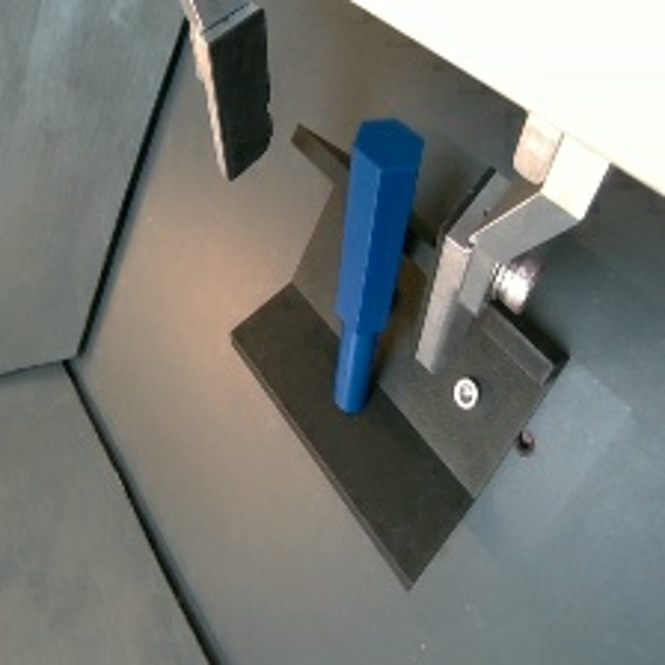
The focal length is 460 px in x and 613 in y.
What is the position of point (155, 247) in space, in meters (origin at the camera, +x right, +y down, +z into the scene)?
(-0.122, -0.044, 0.314)

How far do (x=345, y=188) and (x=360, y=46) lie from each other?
0.082m

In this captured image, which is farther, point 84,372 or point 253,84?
point 84,372

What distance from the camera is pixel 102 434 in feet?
1.146

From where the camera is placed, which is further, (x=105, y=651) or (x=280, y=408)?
(x=105, y=651)

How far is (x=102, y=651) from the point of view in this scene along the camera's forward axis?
280mm

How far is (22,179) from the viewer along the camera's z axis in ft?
1.013

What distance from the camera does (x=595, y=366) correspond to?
0.181 meters

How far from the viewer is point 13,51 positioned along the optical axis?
0.283m

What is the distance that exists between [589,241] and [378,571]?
0.474 ft

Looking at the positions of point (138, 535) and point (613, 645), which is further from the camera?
point (138, 535)

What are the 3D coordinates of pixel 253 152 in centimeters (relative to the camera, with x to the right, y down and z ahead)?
(-2.9, -4.9, 16.7)

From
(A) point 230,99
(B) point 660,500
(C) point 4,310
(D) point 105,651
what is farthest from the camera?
(C) point 4,310

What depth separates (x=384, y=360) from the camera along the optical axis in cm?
21.8

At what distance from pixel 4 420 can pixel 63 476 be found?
0.225 feet

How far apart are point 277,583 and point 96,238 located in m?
0.221

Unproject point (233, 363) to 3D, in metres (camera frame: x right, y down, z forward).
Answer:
(-0.060, 0.014, 0.277)

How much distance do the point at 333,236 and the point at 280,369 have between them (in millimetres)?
57

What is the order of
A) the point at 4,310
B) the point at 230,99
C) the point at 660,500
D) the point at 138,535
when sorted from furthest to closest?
the point at 4,310 → the point at 138,535 → the point at 660,500 → the point at 230,99

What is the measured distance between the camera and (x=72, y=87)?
0.963 ft

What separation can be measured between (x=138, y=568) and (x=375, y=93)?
0.875ft

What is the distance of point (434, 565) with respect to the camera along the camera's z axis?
21.3 centimetres

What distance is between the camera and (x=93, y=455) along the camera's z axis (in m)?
0.336
